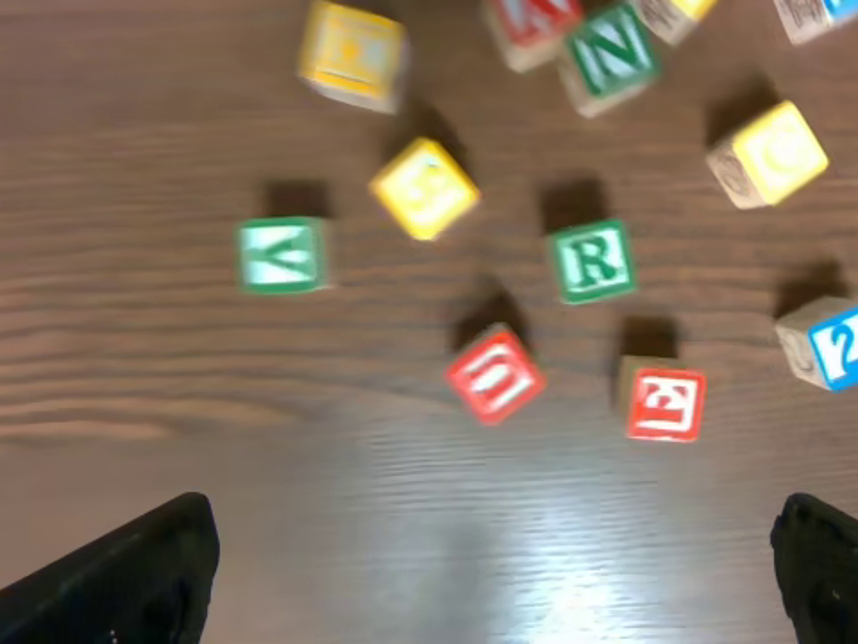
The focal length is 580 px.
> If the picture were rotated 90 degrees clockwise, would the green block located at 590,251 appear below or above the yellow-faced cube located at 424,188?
below
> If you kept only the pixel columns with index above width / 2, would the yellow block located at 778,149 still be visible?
yes
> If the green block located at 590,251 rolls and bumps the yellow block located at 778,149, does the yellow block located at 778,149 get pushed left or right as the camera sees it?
right
